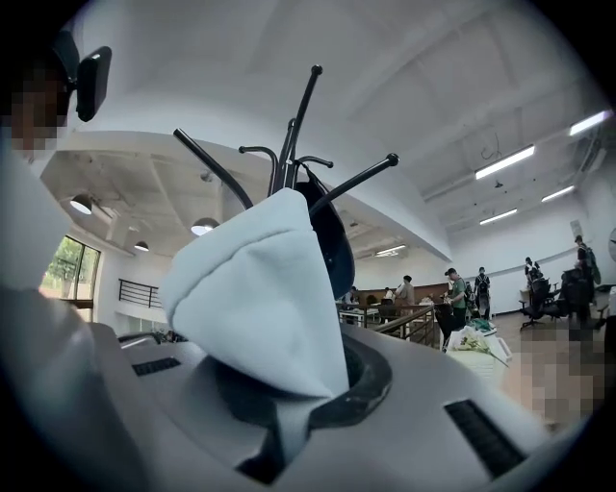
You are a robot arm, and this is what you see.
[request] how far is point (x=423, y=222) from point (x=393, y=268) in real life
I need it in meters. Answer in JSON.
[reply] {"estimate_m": 2.05}
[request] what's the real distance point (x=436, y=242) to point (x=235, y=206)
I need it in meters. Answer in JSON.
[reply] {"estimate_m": 3.76}
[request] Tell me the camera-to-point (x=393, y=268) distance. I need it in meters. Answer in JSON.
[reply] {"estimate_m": 3.60}
